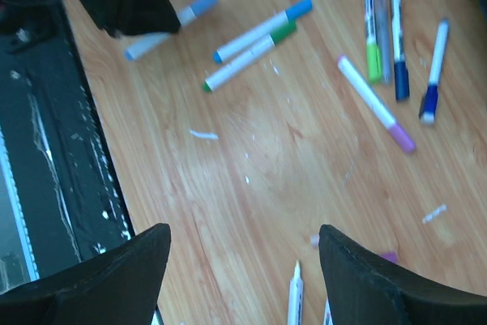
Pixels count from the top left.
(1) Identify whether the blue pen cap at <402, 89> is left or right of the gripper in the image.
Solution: right
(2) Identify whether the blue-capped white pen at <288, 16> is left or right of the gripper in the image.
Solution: right
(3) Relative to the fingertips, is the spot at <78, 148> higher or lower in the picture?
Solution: higher
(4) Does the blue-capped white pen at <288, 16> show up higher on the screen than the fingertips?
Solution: yes
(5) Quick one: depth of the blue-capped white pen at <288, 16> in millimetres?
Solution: 344 millimetres
